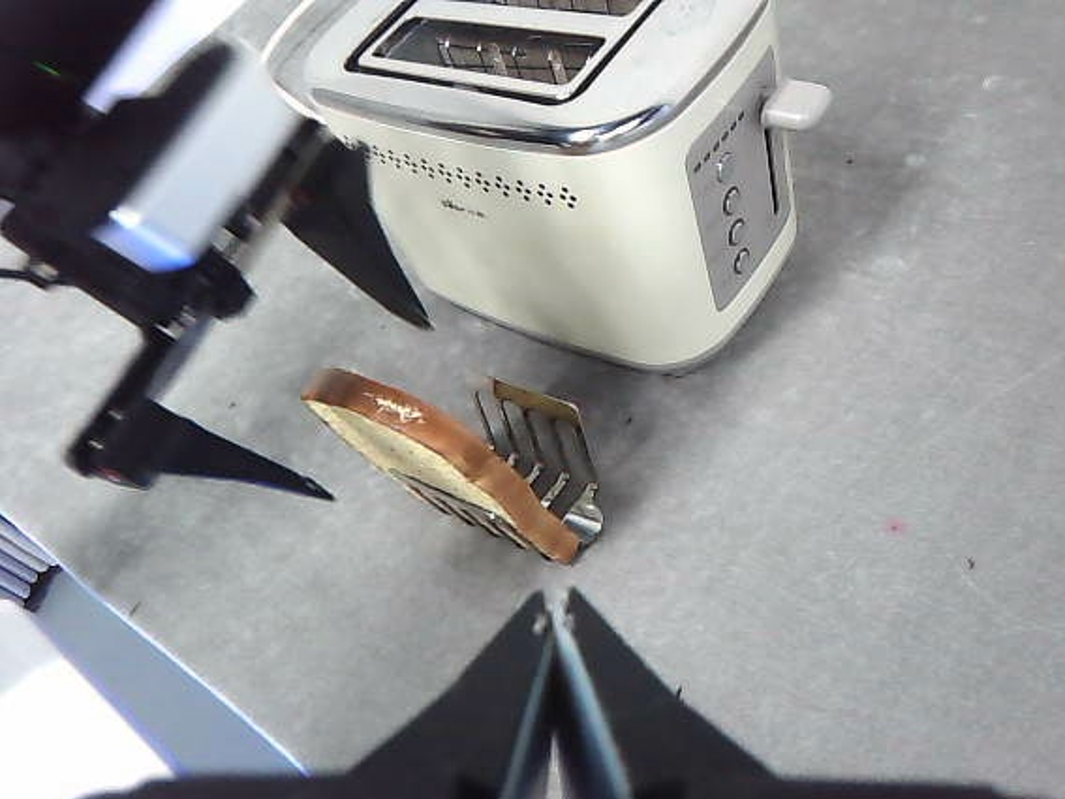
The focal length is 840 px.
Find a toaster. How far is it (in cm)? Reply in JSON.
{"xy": [581, 164], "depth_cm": 37.5}
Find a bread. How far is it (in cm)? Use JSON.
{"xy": [404, 437], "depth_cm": 35.7}
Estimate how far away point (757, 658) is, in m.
0.398
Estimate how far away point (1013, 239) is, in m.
0.484
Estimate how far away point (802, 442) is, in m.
0.454
